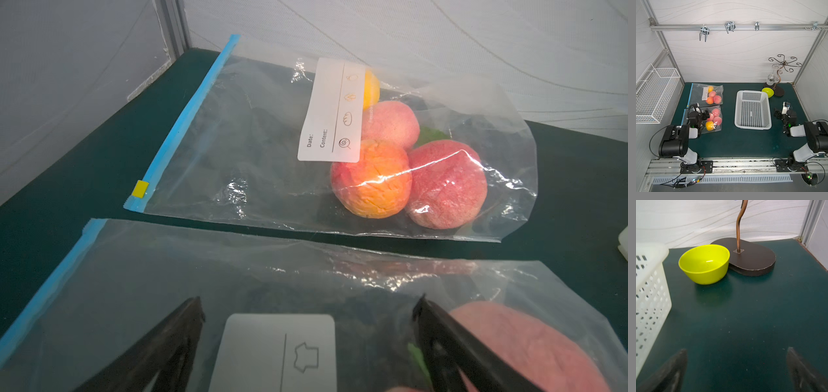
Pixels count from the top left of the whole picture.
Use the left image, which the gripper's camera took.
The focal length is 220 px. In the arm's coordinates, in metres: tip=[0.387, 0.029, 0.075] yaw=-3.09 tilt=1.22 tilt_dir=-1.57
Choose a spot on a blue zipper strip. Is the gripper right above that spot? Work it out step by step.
Blue zipper strip: pixel (50, 291)
Spot straight below the gripper: (298, 342)
Gap right in the image ≈ -0.156 m
Gap up in the image ≈ 0.022 m
Image right, in the arm's axes = (cos(yaw), sin(yaw)) = (cos(-3.09), sin(-3.09)) = (-0.999, -0.052)
Image up, in the arm's axes = (-sin(yaw), cos(yaw)) = (0.052, -0.999)
Move = gap right · image right + gap up · image up = -0.156 · (-0.999, -0.052) + 0.022 · (0.052, -0.999) = (0.157, -0.014) m
Goal = tip + move = (0.387, 0.029) + (0.157, -0.014) = (0.544, 0.015) m
Length of the move = √(0.157² + (-0.014)²) = 0.158 m
Lined up (within 0.02 m)? 0.158 ≥ 0.02, so no
